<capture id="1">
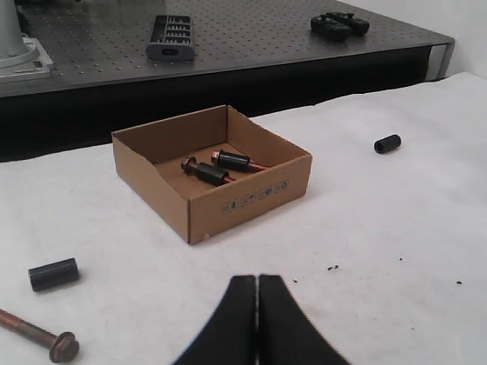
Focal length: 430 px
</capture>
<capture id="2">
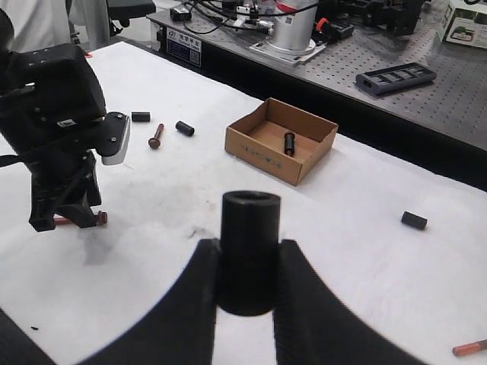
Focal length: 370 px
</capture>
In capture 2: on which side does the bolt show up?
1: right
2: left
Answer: 2: left
